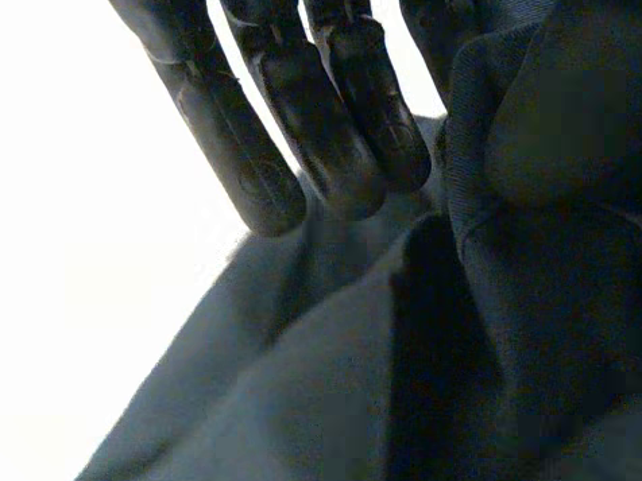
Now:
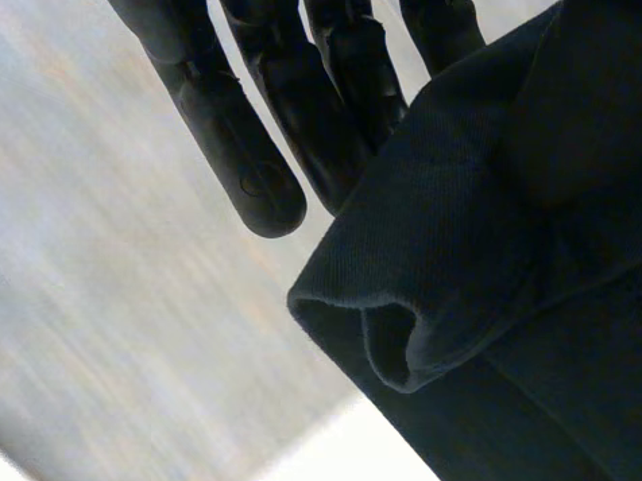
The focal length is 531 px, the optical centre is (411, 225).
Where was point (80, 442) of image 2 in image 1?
out of view
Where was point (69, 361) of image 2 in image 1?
out of view
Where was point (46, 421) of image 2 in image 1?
out of view
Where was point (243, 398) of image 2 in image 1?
out of view
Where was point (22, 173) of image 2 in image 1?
out of view
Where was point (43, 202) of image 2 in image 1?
out of view
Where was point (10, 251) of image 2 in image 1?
out of view
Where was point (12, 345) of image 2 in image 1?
out of view
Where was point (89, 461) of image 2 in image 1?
out of view
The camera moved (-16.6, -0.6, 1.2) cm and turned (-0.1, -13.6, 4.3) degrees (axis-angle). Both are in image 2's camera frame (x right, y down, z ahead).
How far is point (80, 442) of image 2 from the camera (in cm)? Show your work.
Match in image 1: out of view, so can't triangulate
Depth ≈ 51.4 cm
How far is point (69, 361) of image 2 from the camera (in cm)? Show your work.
Match in image 1: out of view, so can't triangulate
Depth ≈ 50.3 cm
